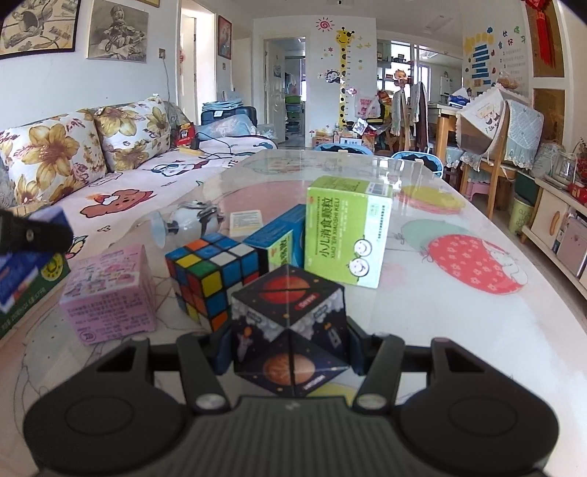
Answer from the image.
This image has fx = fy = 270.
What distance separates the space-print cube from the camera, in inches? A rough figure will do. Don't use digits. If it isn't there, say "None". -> Four inches.
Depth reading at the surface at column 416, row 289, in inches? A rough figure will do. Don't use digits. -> Nine inches.
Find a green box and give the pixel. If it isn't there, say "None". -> column 347, row 229
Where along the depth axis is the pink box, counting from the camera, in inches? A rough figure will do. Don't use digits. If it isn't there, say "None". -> Six inches.
